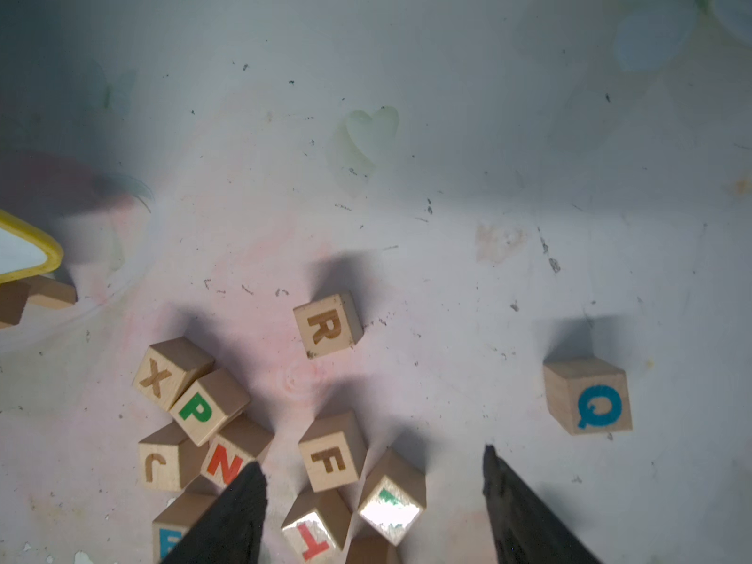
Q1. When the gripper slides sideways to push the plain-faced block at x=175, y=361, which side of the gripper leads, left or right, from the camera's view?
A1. Left

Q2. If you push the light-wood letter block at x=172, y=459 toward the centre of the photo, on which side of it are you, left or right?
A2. Left

